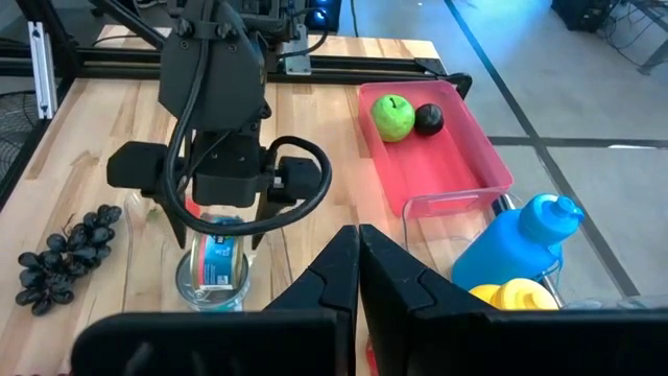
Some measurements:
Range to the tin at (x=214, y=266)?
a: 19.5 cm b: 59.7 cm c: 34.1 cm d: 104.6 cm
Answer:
c
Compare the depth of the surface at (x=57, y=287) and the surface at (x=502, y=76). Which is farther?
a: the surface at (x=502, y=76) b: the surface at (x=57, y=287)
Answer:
a
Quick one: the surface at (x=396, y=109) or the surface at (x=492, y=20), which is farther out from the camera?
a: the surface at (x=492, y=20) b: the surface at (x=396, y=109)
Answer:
a
